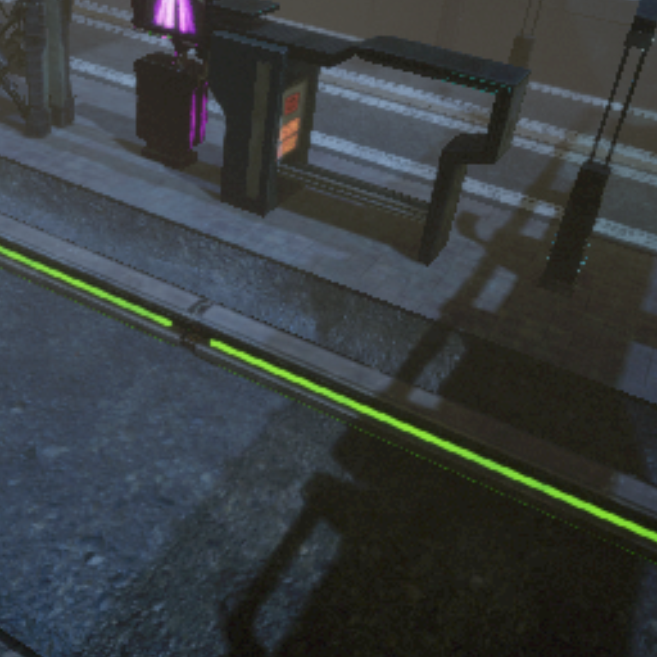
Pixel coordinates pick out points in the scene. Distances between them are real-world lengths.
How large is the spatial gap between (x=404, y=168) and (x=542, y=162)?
3804mm

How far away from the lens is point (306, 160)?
1736 centimetres

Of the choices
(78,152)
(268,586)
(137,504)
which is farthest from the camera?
(78,152)

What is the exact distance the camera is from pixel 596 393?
13.6 metres

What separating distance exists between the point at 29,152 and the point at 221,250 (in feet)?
17.8

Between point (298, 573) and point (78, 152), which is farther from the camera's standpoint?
point (78, 152)

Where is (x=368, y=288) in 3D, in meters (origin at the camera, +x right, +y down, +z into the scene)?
(0.66, -0.79, 14.84)

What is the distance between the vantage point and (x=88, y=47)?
926 inches

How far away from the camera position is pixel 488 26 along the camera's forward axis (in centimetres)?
2586

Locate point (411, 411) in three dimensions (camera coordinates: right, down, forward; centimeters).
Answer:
(122, 120, 1289)

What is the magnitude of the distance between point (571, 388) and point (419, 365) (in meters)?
2.44

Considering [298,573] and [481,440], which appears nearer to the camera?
[298,573]

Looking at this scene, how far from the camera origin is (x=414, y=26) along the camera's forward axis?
2686 centimetres

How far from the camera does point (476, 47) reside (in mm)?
26358

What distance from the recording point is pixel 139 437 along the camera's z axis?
41.3ft

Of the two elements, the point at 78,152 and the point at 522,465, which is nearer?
the point at 522,465

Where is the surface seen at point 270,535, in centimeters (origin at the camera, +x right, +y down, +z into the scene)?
(-84, 275, 1151)

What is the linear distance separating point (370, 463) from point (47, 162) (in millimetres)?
9718

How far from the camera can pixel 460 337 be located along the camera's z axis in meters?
14.3

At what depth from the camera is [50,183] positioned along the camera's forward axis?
16781 millimetres

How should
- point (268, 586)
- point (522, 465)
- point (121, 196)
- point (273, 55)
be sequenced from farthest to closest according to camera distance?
point (121, 196) > point (273, 55) > point (522, 465) > point (268, 586)

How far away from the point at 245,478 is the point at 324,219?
6.40 meters

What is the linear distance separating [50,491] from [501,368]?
24.3ft
